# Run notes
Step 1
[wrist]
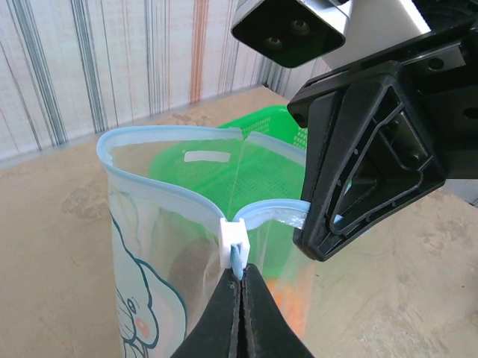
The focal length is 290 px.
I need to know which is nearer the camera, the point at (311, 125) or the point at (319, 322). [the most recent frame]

the point at (311, 125)

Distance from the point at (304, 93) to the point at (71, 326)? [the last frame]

approx. 14.2 inches

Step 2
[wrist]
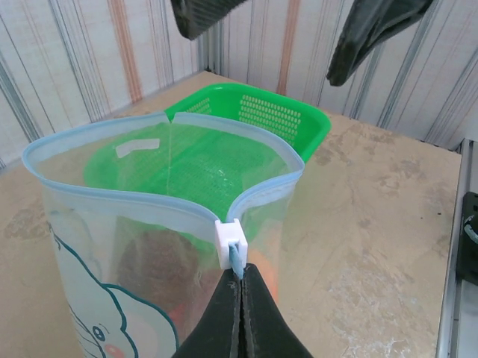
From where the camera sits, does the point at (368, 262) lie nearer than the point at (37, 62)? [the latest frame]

yes

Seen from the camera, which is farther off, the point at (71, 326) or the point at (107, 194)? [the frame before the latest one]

the point at (107, 194)

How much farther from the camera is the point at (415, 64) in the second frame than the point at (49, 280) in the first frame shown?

10.9 inches

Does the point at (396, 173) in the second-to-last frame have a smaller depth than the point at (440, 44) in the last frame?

yes

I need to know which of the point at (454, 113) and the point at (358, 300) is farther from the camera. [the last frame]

the point at (454, 113)

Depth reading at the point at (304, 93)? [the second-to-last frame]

approx. 6.8 inches

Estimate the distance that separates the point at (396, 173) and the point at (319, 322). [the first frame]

approx. 12.3 inches

